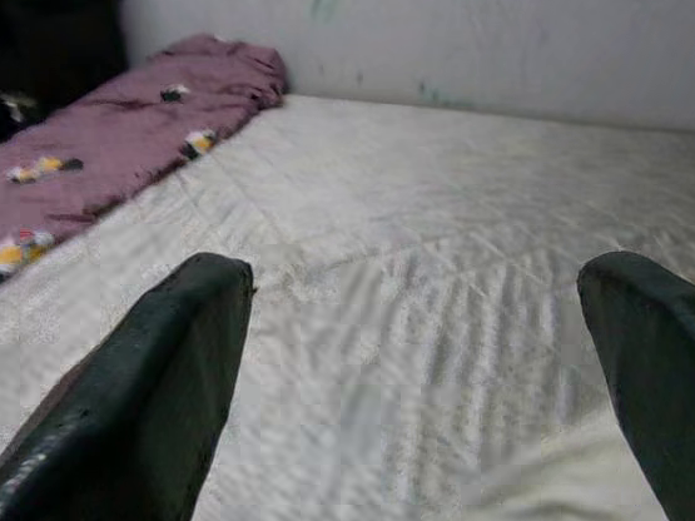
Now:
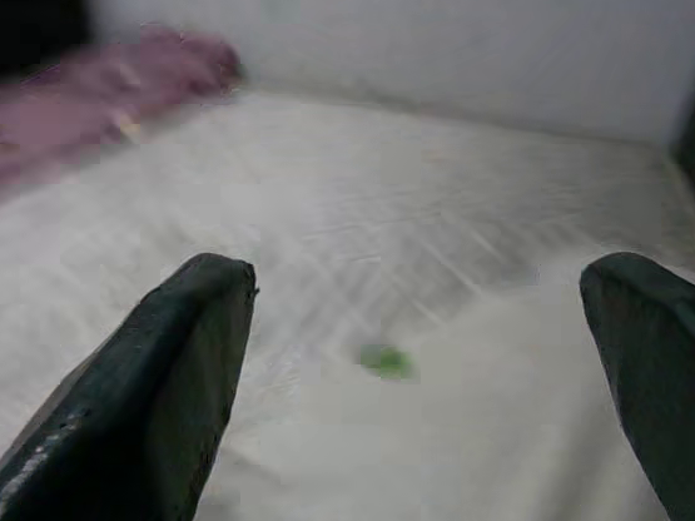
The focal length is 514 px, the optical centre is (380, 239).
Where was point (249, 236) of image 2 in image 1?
[382, 251]
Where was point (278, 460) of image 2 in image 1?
[622, 501]
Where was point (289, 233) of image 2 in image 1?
[421, 246]
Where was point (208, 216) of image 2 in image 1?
[329, 233]
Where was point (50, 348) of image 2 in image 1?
hidden
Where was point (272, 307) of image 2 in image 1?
[443, 326]
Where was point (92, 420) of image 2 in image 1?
on the gripper
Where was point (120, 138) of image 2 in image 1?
[198, 155]
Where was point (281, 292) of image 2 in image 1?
[444, 310]
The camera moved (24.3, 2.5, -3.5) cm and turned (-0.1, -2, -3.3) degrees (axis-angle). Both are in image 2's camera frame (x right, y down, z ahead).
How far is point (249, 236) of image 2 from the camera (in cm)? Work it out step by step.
Same point in image 1: (382, 251)
Lens distortion: small
Without the rotation = (382, 251) rotated by (0.1, 2, 3.3) degrees = (399, 251)
Parallax in x = 399 - 249 = 150 px
Pixels from centre = 399 - 380 = 19 px
Depth = (focal length * move right - pixels from centre * move ahead) / parallax = (514 * 24.3 - 19 * (-3.5)) / 150 = (12490.2 - (-66.5)) / 150 = 12556.7 / 150 = 83.7 cm
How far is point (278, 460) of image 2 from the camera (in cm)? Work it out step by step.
Same point in image 1: (622, 501)
Lens distortion: small
Without the rotation = (622, 501) rotated by (0.1, 2, 3.3) degrees = (628, 518)
Parallax in x = 628 - 278 = 350 px
Pixels from centre = 628 - 380 = 248 px
Depth = (focal length * move right - pixels from centre * move ahead) / parallax = (514 * 24.3 - 248 * (-3.5)) / 350 = (12490.2 - (-868)) / 350 = 13358.2 / 350 = 38.2 cm
